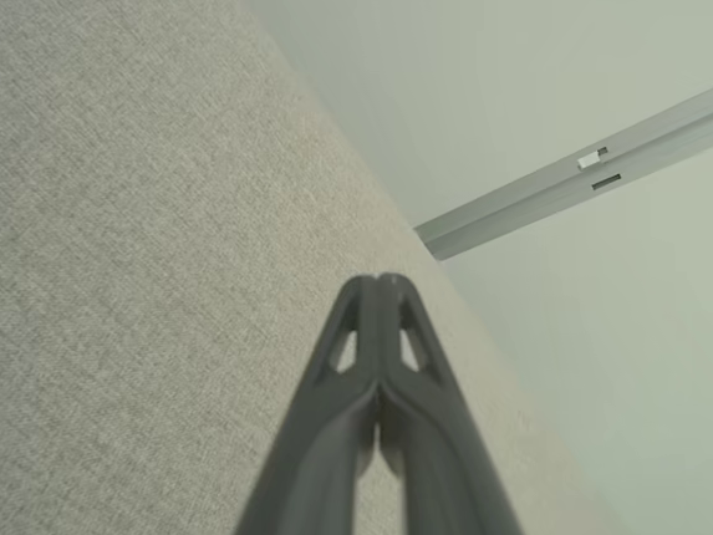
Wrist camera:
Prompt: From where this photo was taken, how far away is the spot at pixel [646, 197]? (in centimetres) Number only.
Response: 74.9

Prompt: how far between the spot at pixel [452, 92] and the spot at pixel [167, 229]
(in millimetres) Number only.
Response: 536

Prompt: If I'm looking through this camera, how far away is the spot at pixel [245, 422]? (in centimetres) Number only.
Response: 22.3

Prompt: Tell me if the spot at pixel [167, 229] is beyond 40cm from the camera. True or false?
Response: False

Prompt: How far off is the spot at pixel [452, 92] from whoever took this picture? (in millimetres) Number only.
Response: 696

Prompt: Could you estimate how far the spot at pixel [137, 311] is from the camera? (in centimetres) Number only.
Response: 20.2

